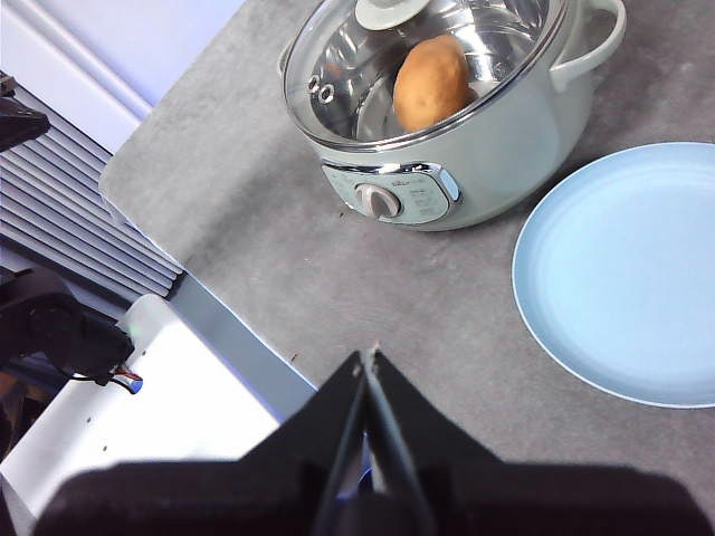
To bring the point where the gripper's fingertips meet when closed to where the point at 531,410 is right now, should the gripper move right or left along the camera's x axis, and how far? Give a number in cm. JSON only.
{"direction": "right", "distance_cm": 11.8}

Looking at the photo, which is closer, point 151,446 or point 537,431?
point 537,431

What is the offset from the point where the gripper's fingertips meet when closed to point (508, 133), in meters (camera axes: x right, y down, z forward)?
(0.101, -0.120, 0.224)

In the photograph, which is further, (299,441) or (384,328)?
(384,328)

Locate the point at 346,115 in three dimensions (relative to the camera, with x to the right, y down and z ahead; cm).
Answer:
(-1.9, -14.3, 47.6)

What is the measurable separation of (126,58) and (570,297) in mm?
1353

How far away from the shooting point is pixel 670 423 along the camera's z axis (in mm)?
322

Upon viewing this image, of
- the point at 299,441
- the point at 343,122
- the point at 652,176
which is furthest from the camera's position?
the point at 343,122

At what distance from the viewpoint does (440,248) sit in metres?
0.46

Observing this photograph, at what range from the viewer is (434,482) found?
6.6 cm

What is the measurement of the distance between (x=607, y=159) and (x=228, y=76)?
1.911ft

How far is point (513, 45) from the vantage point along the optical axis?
1.453 feet

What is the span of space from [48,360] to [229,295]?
179 mm

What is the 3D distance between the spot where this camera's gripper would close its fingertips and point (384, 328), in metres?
0.32

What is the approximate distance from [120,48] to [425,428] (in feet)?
4.91

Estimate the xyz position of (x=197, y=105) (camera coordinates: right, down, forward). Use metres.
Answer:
(-0.259, -0.246, 0.772)

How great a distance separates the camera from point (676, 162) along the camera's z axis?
0.38m

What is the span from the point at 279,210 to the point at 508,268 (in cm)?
27.8

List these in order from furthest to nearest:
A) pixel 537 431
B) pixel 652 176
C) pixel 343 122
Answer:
pixel 343 122
pixel 652 176
pixel 537 431

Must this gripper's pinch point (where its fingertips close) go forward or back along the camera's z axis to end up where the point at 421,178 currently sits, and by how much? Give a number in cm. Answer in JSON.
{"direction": "forward", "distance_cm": 23.7}

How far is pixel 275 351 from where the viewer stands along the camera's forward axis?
0.49 m

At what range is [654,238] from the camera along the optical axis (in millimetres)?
375

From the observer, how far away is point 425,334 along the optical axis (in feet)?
1.41

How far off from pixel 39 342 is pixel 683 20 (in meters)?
0.67

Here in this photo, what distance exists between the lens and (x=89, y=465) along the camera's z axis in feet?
1.71

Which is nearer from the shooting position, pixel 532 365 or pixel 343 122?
pixel 532 365

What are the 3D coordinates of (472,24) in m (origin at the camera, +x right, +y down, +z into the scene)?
(0.096, -0.221, 0.460)
